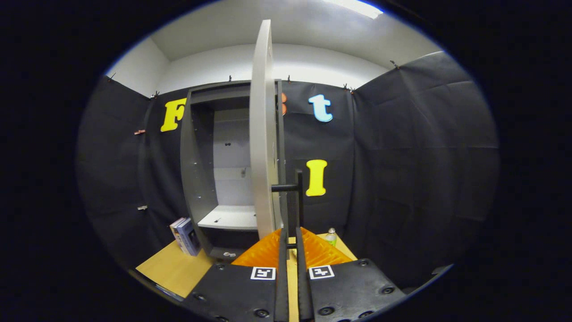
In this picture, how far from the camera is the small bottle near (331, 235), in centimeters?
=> 60.2 cm
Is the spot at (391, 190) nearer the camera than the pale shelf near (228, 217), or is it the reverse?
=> The pale shelf near (228, 217)
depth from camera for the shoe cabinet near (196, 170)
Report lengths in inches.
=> 20.8 in
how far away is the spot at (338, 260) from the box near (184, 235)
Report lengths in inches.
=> 31.2 in
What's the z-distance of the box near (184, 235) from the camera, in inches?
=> 20.5 in
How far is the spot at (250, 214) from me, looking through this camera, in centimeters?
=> 61.7 cm
